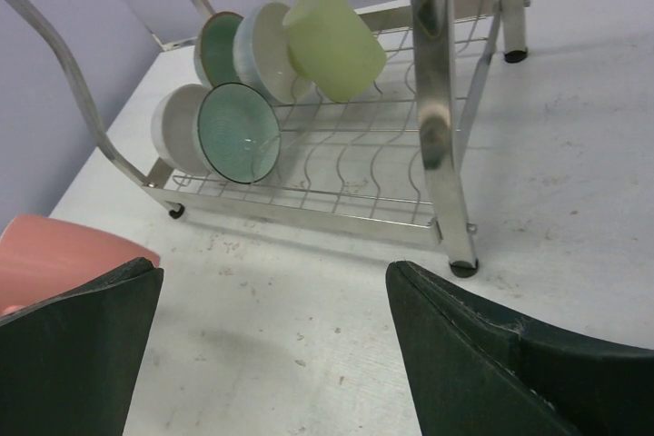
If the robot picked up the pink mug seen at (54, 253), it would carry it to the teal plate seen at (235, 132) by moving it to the right in the frame.
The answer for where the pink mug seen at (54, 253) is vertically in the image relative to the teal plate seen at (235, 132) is down.
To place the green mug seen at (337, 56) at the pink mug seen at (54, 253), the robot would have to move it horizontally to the left in the image.
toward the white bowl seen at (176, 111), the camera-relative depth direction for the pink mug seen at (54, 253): farther
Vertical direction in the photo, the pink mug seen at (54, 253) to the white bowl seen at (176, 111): up.
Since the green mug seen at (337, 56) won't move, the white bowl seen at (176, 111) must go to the right in the image to meet it.
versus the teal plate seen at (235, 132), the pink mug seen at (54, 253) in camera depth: closer
